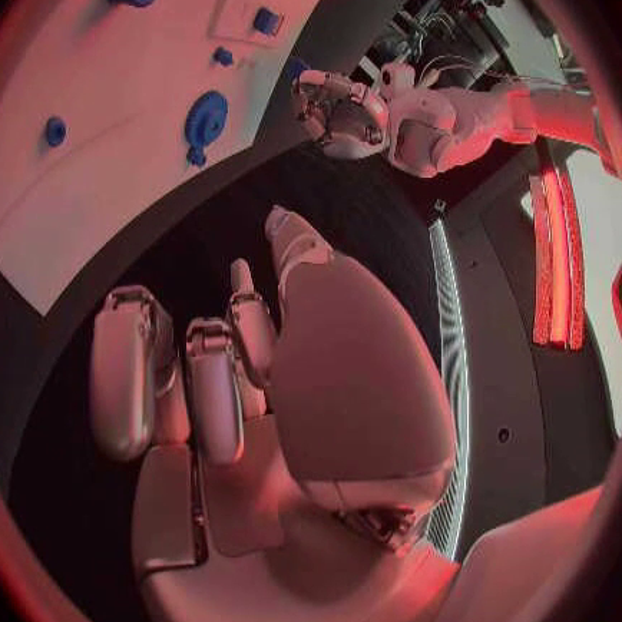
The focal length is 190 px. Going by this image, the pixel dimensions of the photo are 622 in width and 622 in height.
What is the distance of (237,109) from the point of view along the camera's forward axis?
201mm

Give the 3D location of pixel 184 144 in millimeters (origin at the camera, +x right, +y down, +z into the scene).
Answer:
(-148, -158, 162)

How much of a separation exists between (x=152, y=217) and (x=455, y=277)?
1995 mm

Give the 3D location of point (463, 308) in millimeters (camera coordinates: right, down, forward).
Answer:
(1224, 2, 1280)

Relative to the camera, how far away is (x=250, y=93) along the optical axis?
0.646 feet

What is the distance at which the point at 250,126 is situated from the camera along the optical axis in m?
0.259

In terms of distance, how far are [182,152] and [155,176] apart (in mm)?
42

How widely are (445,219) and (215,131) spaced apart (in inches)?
98.46

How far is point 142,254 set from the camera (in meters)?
0.221

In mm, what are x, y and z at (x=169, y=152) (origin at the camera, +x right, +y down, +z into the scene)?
(-157, -143, 151)

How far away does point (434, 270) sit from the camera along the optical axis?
5.649 feet

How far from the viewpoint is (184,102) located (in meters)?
0.120

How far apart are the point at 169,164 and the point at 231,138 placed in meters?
0.120

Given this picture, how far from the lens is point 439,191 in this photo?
1787mm

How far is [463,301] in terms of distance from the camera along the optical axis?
1.303 metres

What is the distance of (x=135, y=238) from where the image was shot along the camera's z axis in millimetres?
187
